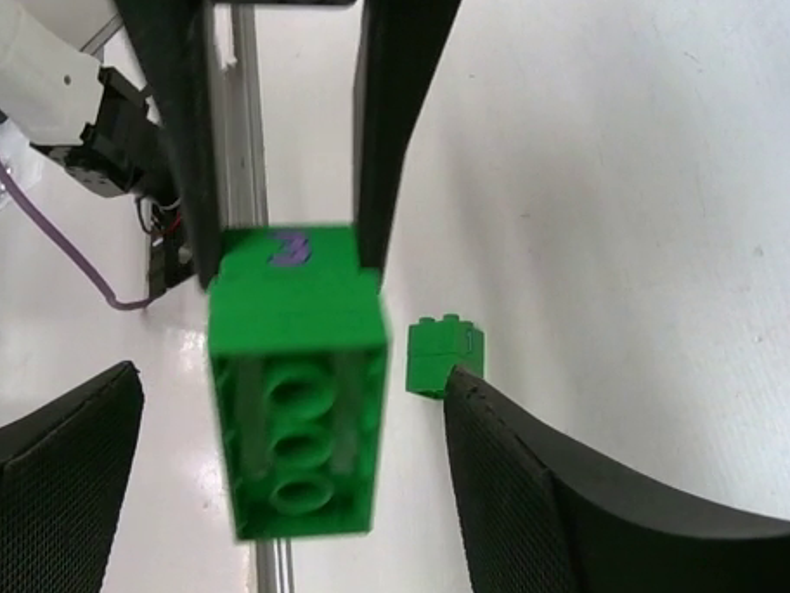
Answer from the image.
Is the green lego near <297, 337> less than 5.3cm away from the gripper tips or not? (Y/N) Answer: Y.
